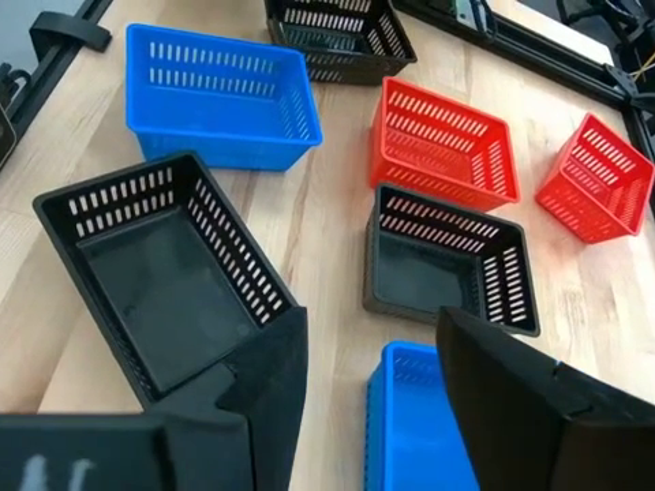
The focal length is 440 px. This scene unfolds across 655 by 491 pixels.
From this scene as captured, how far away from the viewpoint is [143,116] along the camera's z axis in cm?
38.8

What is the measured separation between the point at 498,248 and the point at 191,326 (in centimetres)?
29.2

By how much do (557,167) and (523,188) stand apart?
0.046 meters

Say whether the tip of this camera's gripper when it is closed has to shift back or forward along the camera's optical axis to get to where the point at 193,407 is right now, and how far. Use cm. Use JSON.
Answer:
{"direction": "back", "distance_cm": 5.0}

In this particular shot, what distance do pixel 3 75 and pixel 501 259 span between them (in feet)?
1.440

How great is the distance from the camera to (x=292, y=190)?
1.347 ft

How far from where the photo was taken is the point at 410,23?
2.005 ft

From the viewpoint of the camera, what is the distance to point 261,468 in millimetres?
64

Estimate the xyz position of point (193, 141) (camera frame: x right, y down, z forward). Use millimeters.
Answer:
(-102, -79, 338)

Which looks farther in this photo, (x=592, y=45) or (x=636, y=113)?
(x=592, y=45)

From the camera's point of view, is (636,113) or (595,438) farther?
(636,113)

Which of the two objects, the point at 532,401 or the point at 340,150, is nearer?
the point at 532,401

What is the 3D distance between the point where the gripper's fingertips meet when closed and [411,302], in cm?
29.6

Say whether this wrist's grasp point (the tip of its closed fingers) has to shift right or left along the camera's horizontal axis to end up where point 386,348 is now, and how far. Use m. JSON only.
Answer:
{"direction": "right", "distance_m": 0.028}

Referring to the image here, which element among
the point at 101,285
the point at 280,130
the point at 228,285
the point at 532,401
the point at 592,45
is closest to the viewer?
the point at 532,401

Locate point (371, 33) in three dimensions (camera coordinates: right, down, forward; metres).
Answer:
(0.054, -0.257, 0.539)

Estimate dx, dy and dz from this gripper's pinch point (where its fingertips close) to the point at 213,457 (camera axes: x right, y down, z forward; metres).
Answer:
(-0.024, 0.002, -0.064)

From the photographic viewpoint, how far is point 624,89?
70.1cm

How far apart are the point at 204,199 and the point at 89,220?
79 mm

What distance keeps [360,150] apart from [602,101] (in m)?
0.484

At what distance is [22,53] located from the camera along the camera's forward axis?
4.298ft

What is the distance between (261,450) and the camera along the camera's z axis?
6.3cm

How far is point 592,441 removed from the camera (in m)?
0.053

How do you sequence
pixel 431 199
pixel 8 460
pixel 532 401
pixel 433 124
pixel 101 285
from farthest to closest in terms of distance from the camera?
pixel 433 124 → pixel 431 199 → pixel 101 285 → pixel 532 401 → pixel 8 460

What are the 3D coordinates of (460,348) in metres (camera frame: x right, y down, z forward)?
(0.027, 0.021, 0.091)

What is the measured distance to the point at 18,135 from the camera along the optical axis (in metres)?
0.343

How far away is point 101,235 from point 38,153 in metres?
0.088
